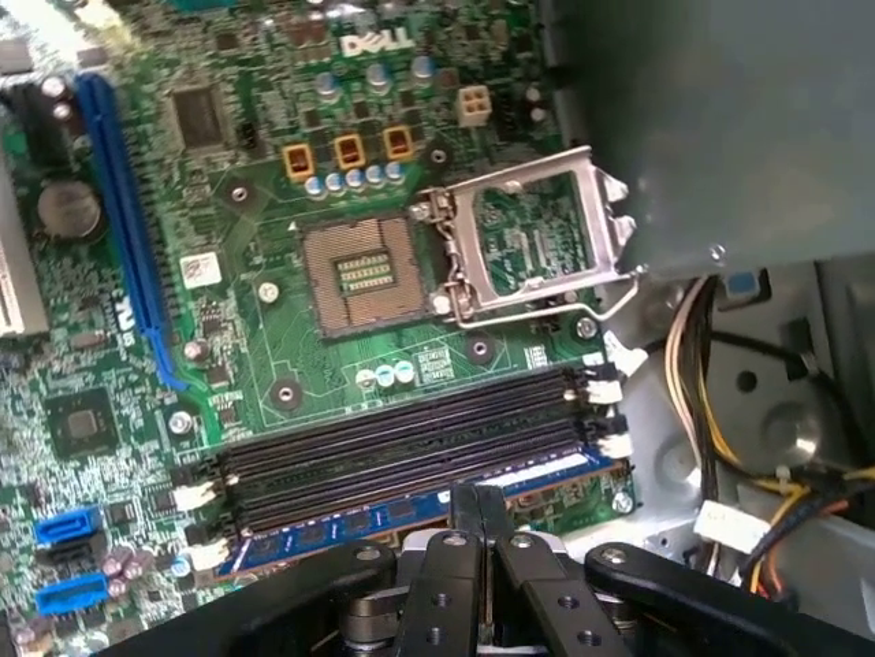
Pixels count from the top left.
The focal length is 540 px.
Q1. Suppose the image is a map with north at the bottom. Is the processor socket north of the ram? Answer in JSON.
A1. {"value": "no"}

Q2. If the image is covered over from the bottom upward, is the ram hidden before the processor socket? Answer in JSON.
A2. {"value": "yes"}

